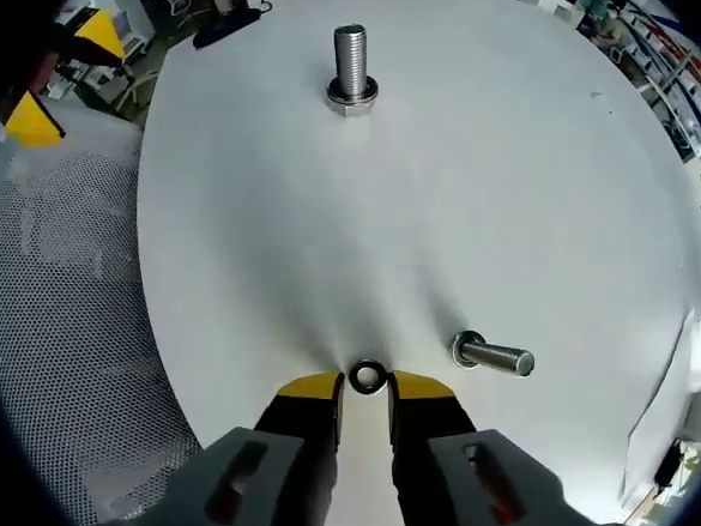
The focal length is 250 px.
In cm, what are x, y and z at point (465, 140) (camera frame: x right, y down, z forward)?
(8.1, -8.7, 15.1)

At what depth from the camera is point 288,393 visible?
0.268 ft

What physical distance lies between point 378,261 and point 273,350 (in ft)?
0.246

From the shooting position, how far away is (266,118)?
164mm

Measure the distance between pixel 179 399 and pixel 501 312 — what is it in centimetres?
21.3

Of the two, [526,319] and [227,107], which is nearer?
[526,319]

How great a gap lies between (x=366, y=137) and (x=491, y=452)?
0.575 feet

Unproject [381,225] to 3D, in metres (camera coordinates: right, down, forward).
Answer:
(0.017, -0.021, 0.140)

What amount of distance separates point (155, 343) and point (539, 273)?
0.867 feet

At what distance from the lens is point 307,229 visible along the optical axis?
0.141 meters

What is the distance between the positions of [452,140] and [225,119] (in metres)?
0.180

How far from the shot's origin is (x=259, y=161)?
0.155 m

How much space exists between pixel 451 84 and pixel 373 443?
27.2cm

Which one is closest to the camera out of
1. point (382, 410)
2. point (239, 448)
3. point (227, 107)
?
point (239, 448)

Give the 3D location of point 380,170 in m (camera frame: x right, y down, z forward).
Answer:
(0.018, -0.057, 0.148)

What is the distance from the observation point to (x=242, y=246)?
141 mm

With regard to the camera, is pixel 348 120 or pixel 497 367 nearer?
pixel 497 367

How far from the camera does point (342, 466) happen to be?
111 millimetres

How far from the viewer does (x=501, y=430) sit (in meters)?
0.109

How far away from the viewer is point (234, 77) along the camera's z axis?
18.5cm

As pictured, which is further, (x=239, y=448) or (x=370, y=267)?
(x=370, y=267)

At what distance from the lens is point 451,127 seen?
0.505 ft

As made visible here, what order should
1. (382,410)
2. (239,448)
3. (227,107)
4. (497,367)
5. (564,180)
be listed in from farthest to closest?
(227,107)
(564,180)
(382,410)
(497,367)
(239,448)
